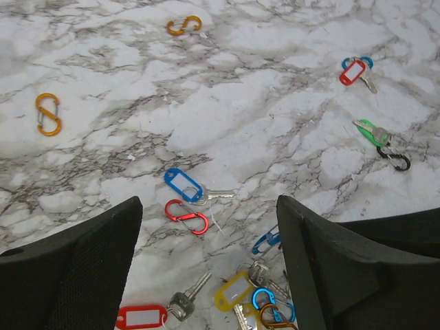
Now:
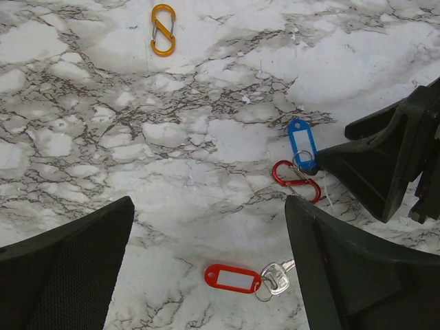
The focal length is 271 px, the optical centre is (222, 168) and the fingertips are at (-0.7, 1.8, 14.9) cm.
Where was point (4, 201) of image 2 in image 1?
out of view
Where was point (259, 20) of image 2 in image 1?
[134, 90]
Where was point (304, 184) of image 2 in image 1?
[193, 217]
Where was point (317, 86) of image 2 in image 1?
[191, 133]
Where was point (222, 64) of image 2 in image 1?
[106, 132]
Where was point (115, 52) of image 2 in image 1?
[6, 140]
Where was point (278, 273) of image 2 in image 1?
[182, 301]
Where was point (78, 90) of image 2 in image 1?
out of view
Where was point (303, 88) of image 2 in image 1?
[180, 137]
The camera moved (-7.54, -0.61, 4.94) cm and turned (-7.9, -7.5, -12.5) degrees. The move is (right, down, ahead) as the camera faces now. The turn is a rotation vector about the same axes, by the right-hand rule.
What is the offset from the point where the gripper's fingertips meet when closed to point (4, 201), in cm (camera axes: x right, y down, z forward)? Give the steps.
In image 1: out of view, so can't triangulate
Depth by eye ≈ 21.9 cm
Right of the camera ≈ -17.9 cm
Down from the camera ≈ 2.7 cm
Offset = (right, down, depth) - fingertips = (-17.9, 2.7, 21.9) - (-0.7, 1.8, 14.9) = (-17.2, 0.9, 7.0) cm
Would the fingertips close on that exact spot? no
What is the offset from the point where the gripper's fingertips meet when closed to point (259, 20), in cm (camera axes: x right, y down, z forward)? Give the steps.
In image 1: (134, 90)
Lens distortion: small
Without the rotation = (134, 90) rotated by (7.9, 7.5, 12.5) degrees = (191, 37)
Parallax in x = 191 - 259 = -68 px
Pixels from centre = 191 - 222 = -31 px
Depth = (focal length × move right - pixels from centre × move ahead) / parallax = (271 × (-7.54) - (-31) × 4.94) / (-68) = (-2043.34 - (-153.14)) / (-68) = -1890.2 / (-68) = 27.8 cm
Right of the camera ≈ 3.8 cm
Down from the camera ≈ -15.4 cm
Offset = (right, down, depth) - fingertips = (3.8, -15.4, 27.8) - (-0.7, 1.8, 14.9) = (4.5, -17.2, 12.9) cm
Would the fingertips close on that exact spot? no
